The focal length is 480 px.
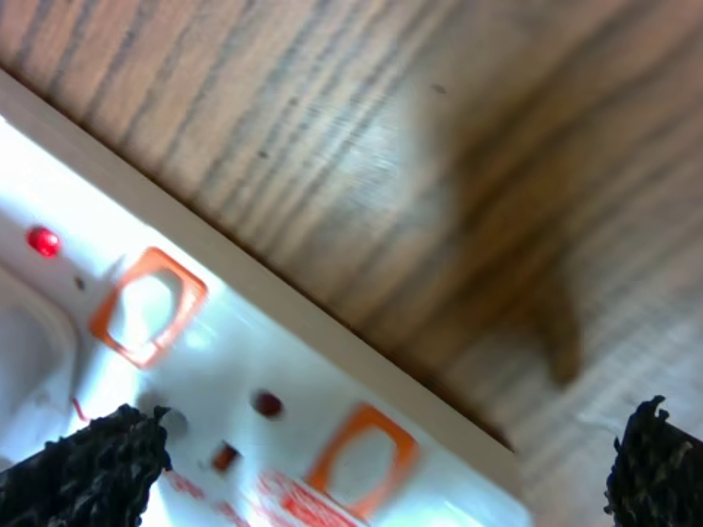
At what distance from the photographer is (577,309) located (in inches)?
4.09

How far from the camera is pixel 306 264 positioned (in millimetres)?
114

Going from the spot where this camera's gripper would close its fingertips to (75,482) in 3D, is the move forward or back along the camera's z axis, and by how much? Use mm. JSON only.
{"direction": "back", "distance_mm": 20}

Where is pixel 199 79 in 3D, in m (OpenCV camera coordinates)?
(-0.033, -0.041, 0.108)

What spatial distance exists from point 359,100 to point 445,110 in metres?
0.019

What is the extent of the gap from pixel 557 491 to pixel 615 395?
0.031m

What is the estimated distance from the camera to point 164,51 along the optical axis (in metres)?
0.108

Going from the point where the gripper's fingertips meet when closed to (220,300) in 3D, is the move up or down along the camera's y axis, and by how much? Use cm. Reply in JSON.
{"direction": "up", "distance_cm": 2.7}

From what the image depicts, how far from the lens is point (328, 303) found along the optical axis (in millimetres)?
116

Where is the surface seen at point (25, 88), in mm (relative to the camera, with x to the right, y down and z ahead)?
(-74, -40, 114)

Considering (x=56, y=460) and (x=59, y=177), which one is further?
(x=59, y=177)

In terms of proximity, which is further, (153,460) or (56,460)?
(153,460)

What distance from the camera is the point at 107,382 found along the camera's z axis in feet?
0.338

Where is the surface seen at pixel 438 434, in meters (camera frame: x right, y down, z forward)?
(0.019, 0.037, 0.103)

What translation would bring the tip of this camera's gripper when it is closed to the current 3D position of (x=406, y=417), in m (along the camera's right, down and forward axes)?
(0.004, -0.001, 0.006)

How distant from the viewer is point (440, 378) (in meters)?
0.116

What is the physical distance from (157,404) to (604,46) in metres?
0.117

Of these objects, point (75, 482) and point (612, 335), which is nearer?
point (75, 482)

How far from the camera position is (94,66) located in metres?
0.112

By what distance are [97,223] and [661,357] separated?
0.126 meters

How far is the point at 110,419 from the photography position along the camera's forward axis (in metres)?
0.087

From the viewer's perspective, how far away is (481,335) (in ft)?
0.362

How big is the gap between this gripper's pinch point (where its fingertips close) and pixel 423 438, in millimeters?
10

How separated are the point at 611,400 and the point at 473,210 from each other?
0.057 meters

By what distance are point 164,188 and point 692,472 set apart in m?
0.119
